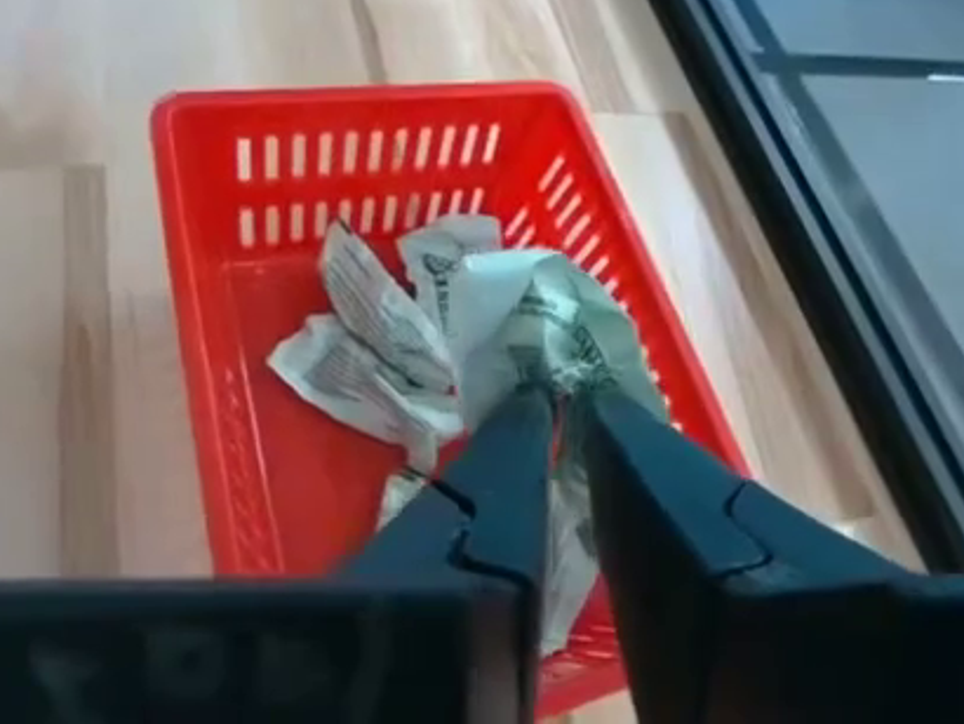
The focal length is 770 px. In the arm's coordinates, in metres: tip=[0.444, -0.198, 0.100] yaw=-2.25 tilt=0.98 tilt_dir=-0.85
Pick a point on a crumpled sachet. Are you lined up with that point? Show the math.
Crumpled sachet: at (544, 320)
Spot straight below the gripper: (448, 600)
Error right in the picture ~ -0.009 m, ignoring height (the point only appears right of the landing spot because of the viewpoint)
Error up in the picture ~ 0.011 m
Picture right, in the arm's axes = (cos(yaw), sin(yaw)) = (cos(-2.25), sin(-2.25)) = (-0.628, -0.778)
Picture up, in the arm's axes = (-sin(yaw), cos(yaw)) = (0.778, -0.628)
Move = error right * picture right + error up * picture up = -0.009 * (-0.628, -0.778) + 0.011 * (0.778, -0.628) = (0.014, 0.000) m
Goal = tip + move = (0.444, -0.198) + (0.014, 0.000) = (0.458, -0.198) m
Distance to move = sqrt(0.014**2 + 0.000**2) = 0.014 m
Lined up (within 0.02 m)? 0.014 < 0.02, so yes
